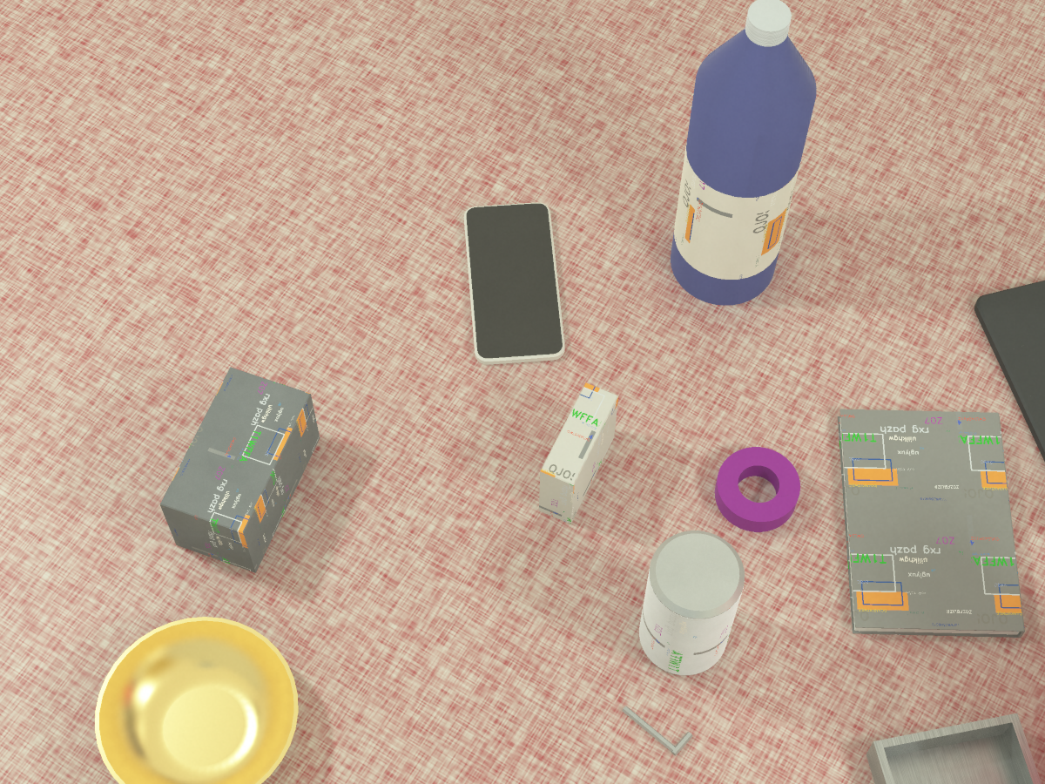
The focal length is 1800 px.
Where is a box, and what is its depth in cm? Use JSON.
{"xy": [577, 453], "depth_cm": 134.2}
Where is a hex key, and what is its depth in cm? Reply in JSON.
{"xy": [657, 734], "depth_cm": 130.7}
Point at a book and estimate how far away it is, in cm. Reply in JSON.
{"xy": [928, 524], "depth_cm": 137.8}
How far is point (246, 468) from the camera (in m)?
1.329
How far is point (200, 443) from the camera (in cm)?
133.9
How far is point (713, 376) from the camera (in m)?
1.455
